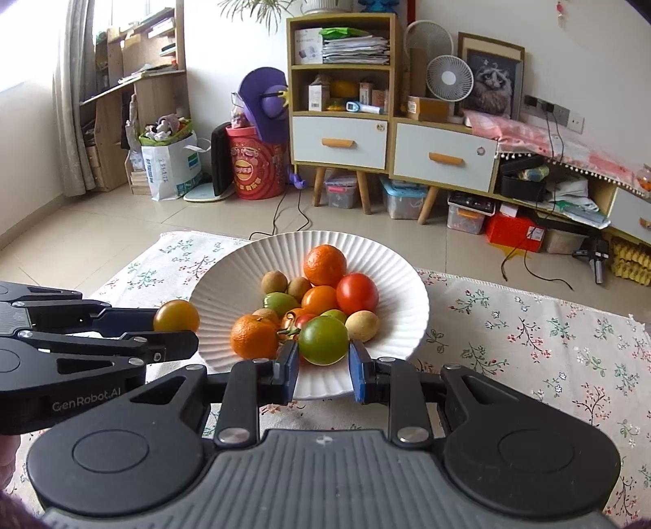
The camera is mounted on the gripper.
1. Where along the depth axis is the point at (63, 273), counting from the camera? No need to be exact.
0.92m
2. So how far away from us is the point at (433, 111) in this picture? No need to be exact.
0.87m
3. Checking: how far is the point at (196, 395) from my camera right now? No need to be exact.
0.08m
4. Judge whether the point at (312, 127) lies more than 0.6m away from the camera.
yes
